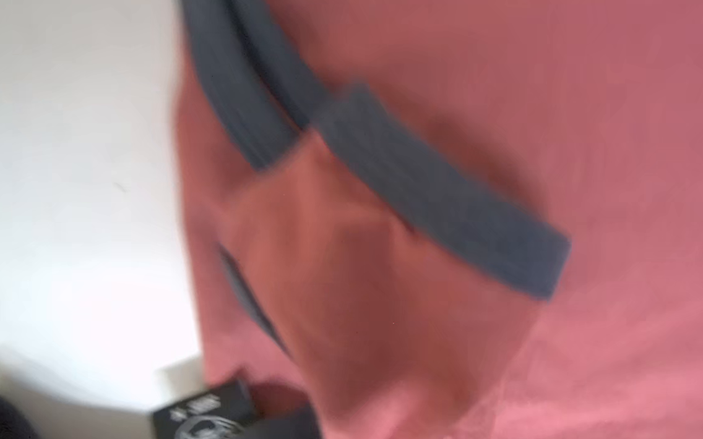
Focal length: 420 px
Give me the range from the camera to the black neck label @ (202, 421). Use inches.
5.8

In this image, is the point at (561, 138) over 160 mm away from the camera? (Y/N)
N.

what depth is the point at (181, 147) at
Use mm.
149

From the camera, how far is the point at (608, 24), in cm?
11.3

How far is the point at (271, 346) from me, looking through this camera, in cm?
14.9

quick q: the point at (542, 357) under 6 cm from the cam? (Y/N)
N.

